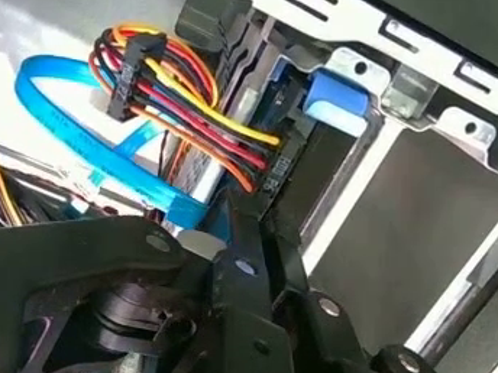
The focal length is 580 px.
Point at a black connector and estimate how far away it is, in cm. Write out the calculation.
Pixel: (144, 46)
Edge pixels: (112, 116), (152, 34)
Size in the image = sqrt((152 - 112)^2 + (116 - 34)^2) = 91 px
True size: about 2.5 cm
Depth = focal length * true size / size in the image = 580 * 2.5 / 91 = 15.9 cm
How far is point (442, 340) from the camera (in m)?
0.175
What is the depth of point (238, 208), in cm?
14.8
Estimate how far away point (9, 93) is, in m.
0.302
